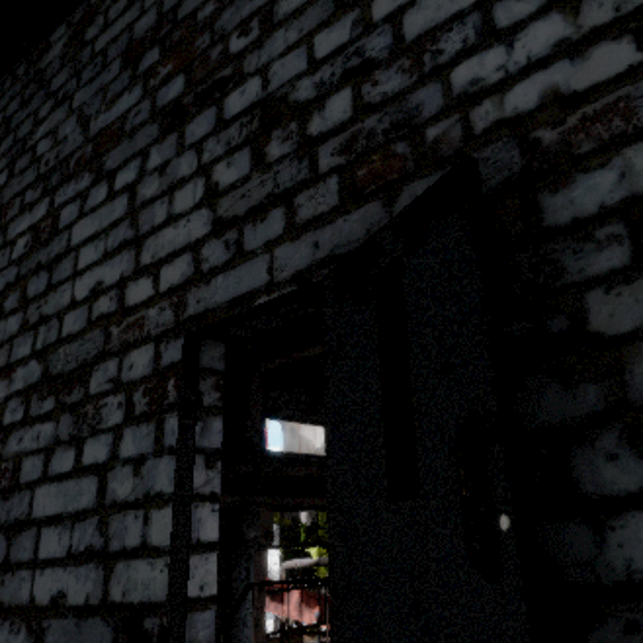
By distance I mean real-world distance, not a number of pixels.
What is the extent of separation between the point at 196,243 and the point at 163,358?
2.37 feet

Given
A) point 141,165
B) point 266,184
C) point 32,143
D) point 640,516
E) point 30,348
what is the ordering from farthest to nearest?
1. point 32,143
2. point 30,348
3. point 141,165
4. point 266,184
5. point 640,516

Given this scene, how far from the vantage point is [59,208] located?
18.3 ft

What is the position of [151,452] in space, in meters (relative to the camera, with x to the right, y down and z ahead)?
(-0.93, 0.73, 3.78)

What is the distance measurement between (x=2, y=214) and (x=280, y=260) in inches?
168

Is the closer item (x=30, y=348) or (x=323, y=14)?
(x=323, y=14)

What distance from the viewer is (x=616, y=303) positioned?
203cm

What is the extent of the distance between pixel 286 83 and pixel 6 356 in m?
3.39

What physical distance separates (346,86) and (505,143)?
1154 millimetres

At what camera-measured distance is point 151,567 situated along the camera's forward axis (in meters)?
3.53

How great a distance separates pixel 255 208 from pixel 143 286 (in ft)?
3.58

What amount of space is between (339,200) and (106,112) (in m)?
3.15

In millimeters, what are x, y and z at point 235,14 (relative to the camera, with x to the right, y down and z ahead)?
(-576, -2139, 4344)

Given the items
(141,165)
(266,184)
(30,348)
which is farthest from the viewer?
(30,348)

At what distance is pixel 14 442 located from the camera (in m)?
5.04

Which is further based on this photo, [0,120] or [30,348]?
[0,120]

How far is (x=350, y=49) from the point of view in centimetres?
337

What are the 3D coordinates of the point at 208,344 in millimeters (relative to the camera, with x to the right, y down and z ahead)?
(-659, 128, 3953)

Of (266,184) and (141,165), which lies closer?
(266,184)

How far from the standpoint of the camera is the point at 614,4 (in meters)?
2.27

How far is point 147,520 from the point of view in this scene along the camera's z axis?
365cm

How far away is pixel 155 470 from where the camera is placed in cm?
372

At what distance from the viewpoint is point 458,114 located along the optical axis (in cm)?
272
